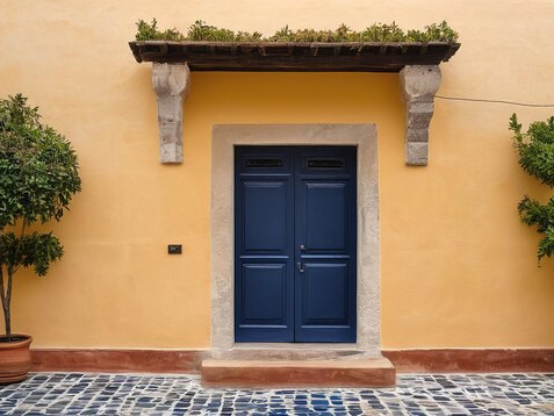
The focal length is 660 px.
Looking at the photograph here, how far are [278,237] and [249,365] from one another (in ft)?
4.59

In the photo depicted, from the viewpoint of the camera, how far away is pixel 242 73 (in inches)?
274

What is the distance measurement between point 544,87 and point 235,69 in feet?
10.7

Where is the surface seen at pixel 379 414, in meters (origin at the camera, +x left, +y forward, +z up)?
(-0.86, 5.57, -1.73)

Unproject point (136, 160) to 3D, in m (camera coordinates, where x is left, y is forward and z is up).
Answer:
(1.47, 6.93, 0.49)

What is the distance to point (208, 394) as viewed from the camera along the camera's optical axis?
620 cm

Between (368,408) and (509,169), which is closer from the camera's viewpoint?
(368,408)

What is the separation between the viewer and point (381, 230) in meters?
6.91

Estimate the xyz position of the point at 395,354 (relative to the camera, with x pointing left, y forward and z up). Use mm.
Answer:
(-1225, 6860, -1519)

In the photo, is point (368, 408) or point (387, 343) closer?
point (368, 408)

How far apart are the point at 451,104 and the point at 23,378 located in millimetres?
5120

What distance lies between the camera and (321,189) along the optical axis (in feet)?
23.4

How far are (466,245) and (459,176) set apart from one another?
73 cm

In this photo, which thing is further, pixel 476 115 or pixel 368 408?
pixel 476 115

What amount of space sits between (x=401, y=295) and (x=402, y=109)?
76.4 inches

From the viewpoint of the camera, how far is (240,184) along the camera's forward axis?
714cm

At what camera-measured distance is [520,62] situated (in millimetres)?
6993

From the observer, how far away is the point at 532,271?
22.8 ft

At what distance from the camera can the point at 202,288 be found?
6.91 metres

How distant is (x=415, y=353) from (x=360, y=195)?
1.73 m

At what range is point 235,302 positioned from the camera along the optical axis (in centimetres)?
714
